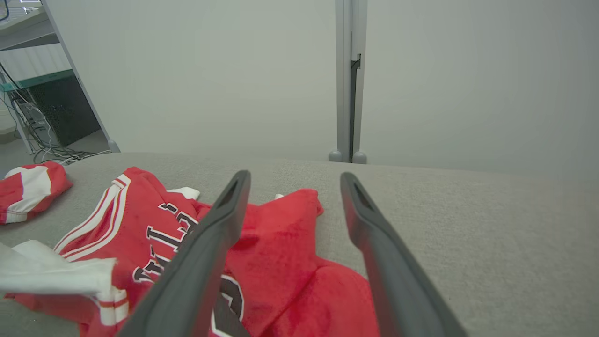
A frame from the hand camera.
depth reading for the jersey located at [280, 243]: 16.4 centimeters
camera proximity point [518, 69] vs point [211, 154]: point [518, 69]
depth at point [164, 218]: 22.9 centimeters
